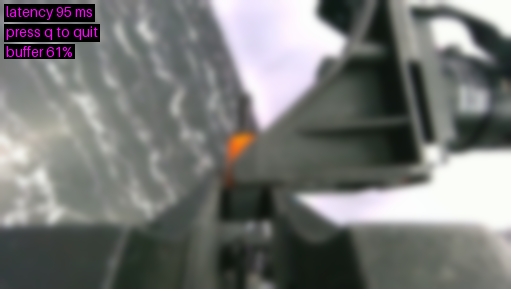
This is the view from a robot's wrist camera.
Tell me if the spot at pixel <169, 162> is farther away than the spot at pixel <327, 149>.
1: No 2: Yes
2
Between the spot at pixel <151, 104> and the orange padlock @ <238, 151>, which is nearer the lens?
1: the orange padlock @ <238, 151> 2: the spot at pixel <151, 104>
1
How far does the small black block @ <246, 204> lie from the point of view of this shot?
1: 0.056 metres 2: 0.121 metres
2
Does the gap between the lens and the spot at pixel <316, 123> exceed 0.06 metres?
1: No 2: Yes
2
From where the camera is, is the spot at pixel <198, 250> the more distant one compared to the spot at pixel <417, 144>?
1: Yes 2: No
2
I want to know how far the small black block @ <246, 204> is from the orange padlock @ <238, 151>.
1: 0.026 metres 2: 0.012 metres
1
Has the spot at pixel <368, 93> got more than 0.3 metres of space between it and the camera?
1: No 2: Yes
1
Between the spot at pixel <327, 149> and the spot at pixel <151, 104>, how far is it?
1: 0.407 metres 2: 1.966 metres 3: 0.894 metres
1
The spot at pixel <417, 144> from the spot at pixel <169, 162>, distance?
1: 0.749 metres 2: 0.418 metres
2
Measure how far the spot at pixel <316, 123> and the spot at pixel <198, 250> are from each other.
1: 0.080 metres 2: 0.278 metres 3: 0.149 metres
1
